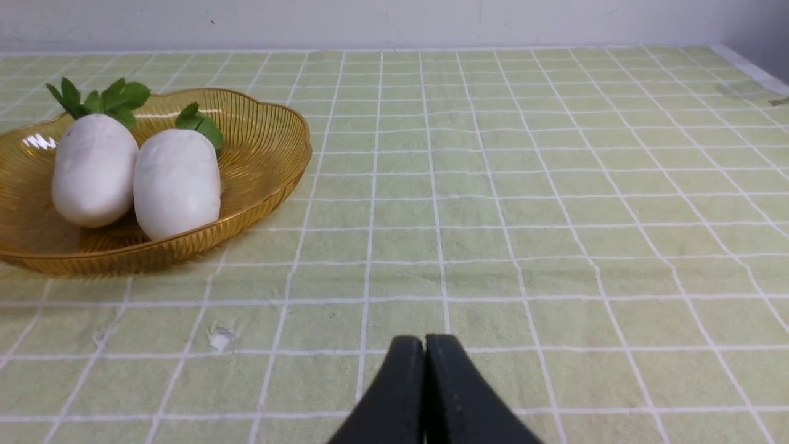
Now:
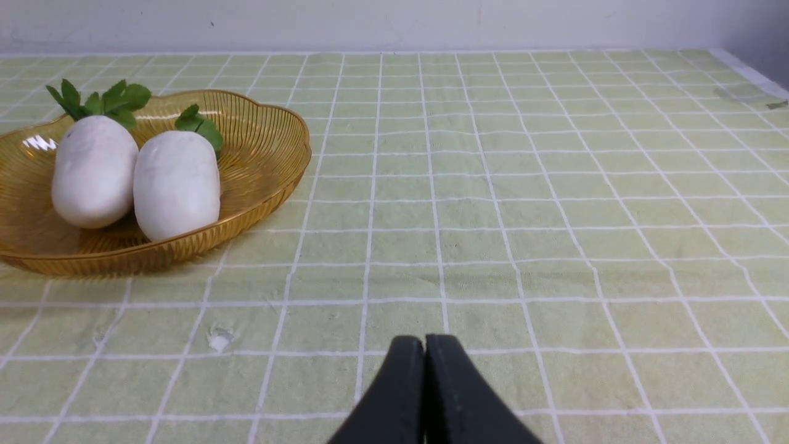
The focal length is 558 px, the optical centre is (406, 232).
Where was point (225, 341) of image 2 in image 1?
[226, 340]
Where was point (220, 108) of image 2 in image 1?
[220, 106]
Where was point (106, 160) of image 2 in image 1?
[106, 158]
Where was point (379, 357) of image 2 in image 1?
[380, 356]
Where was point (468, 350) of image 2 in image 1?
[469, 349]
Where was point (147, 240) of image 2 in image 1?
[147, 239]
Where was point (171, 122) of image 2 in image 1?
[171, 120]
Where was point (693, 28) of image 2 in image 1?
[694, 24]
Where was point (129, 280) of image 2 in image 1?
[129, 279]
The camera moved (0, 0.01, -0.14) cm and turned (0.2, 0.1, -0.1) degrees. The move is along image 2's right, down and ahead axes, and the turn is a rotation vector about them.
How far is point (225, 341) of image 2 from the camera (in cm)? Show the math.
Same point in image 1: (226, 340)
Lens distortion: small
Corrected for the turn = (226, 340) rotated by (-0.2, -0.1, 0.1) degrees = (225, 342)
Shift in y = 342 - 341 = 1 px, too small to triangulate
Depth by eye ≈ 31.9 cm
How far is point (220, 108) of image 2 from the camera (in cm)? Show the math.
Same point in image 1: (220, 106)
Lens distortion: small
Corrected for the turn = (220, 106) rotated by (-0.2, -0.1, 0.1) degrees = (219, 108)
Shift in x = 219 - 220 = -1 px, too small to triangulate
Depth by eye ≈ 50.3 cm
